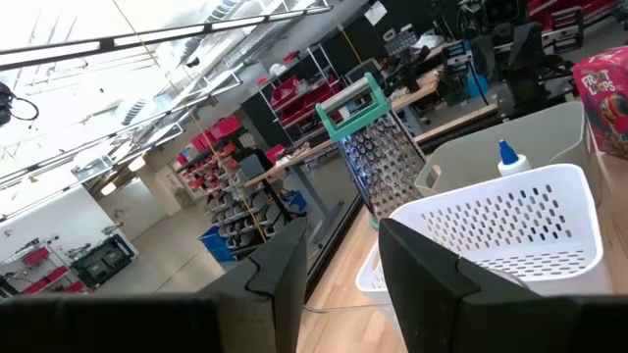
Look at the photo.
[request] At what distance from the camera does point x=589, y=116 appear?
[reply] 401 millimeters
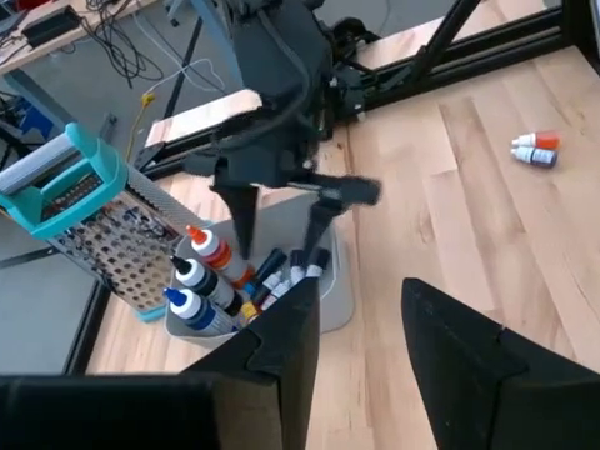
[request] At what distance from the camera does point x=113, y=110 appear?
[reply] 3217 millimeters
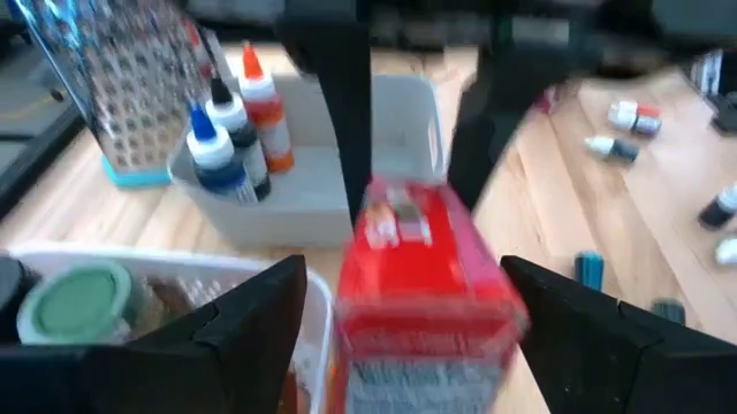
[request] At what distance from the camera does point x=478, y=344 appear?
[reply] 73 millimeters
